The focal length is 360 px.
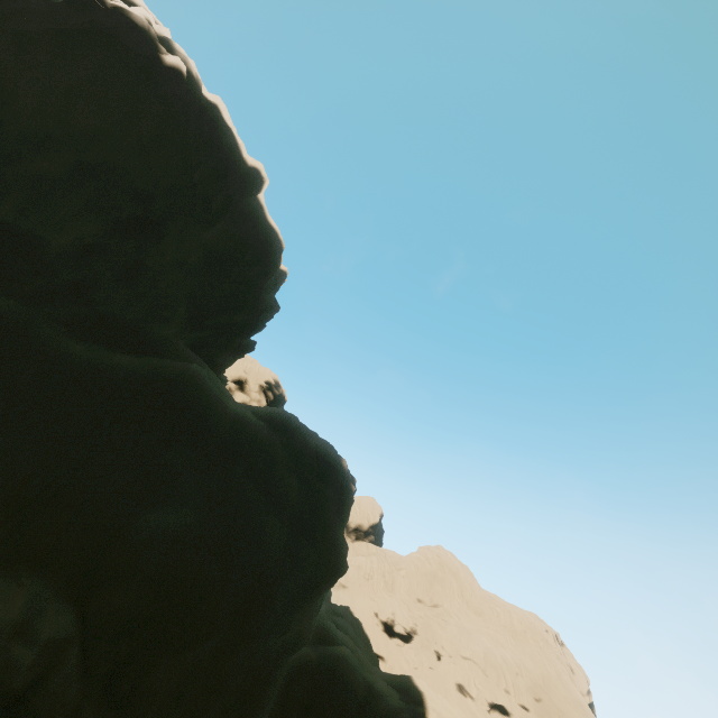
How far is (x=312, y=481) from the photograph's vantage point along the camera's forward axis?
25562 millimetres

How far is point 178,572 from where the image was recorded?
1642 cm

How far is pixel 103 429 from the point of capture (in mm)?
19250

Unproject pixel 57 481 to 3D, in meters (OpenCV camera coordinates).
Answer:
(-14.19, 5.79, 16.91)

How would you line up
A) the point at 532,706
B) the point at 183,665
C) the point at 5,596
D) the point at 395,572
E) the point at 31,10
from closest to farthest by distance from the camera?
the point at 5,596 → the point at 183,665 → the point at 31,10 → the point at 532,706 → the point at 395,572

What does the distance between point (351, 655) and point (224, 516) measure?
58.3 feet

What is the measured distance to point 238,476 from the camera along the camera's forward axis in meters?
21.9

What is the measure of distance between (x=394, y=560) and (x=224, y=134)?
8092 centimetres

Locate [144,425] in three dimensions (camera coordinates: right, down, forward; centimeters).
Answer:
(-1234, 383, 2062)

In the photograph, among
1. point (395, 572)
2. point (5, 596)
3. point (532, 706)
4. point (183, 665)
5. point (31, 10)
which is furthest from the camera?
point (395, 572)

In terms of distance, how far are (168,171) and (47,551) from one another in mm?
22631

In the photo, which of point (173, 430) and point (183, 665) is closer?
point (183, 665)

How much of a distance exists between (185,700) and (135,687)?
3.25 m

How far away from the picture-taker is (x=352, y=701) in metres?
24.8

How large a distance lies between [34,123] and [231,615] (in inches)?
1104

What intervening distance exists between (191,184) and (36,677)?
89.1 feet

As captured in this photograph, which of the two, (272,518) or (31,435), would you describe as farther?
(272,518)

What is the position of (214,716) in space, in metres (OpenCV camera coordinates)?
(-6.92, 17.15, 17.23)

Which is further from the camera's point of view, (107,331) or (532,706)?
(532,706)

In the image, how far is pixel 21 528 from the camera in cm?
1493

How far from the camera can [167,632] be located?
15.2 meters

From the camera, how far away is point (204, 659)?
55.9 feet

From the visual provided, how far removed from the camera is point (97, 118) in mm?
20766
